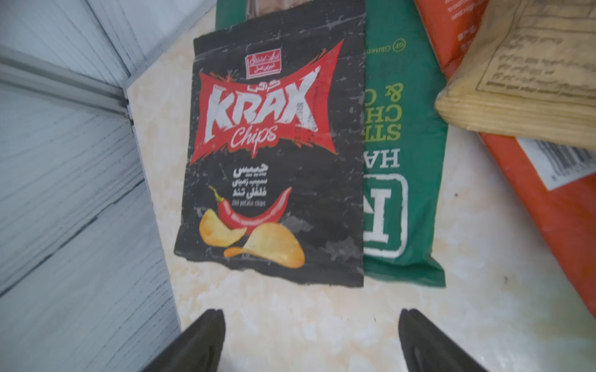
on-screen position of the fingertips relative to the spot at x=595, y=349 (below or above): above
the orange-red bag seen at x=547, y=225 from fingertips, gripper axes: 118 millimetres to the right, 31 millimetres up, 22 millimetres forward
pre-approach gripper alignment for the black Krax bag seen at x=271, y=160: 24 millimetres to the left, 39 millimetres up
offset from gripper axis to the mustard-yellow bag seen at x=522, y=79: 97 millimetres to the right, 90 millimetres up
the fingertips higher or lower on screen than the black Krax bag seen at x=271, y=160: lower
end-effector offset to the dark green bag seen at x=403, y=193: 64 millimetres to the right, 29 millimetres up, 58 millimetres forward
